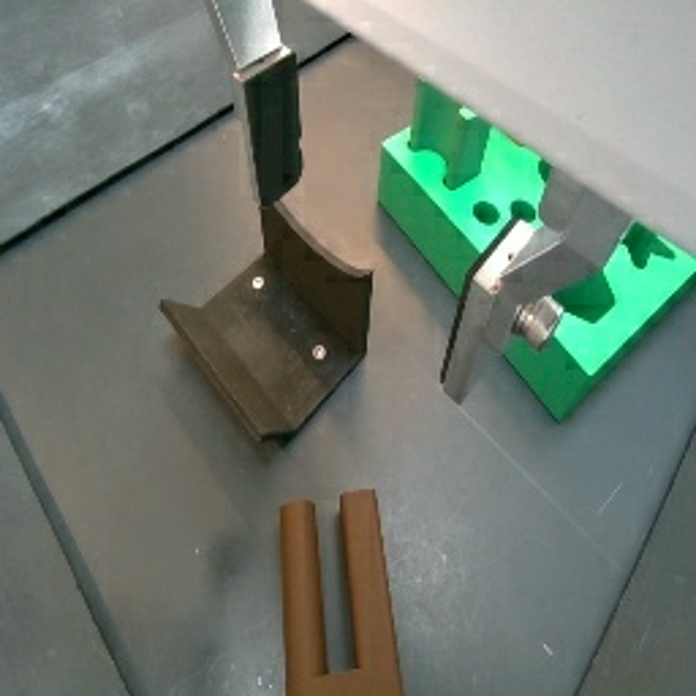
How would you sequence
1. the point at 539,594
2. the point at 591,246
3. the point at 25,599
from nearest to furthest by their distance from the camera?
the point at 591,246, the point at 25,599, the point at 539,594

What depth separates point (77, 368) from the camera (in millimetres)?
333

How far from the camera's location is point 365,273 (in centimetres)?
28.5

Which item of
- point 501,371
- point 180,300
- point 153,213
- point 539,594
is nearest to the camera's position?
point 539,594

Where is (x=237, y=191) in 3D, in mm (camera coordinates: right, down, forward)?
(-103, -119, 429)

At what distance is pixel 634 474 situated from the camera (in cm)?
30.3

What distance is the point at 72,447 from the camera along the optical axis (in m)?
0.30

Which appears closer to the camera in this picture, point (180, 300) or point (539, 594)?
point (539, 594)

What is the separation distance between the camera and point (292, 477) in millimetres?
298

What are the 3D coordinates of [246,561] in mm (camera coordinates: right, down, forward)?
(-60, 103, 273)

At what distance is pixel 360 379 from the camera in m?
0.33

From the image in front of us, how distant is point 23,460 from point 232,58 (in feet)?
0.91

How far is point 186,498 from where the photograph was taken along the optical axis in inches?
11.41

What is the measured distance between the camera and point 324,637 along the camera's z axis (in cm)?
23.8

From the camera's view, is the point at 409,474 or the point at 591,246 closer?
the point at 591,246

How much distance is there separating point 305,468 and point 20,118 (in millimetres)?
365

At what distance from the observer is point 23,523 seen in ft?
0.85

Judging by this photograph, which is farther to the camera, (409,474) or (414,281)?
(414,281)

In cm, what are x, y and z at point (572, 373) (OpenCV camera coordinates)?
(16.1, 1.3, 29.2)

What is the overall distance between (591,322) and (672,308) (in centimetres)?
10.2

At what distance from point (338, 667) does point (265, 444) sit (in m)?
0.12

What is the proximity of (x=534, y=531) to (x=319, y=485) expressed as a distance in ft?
0.48

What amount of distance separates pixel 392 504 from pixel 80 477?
219 mm
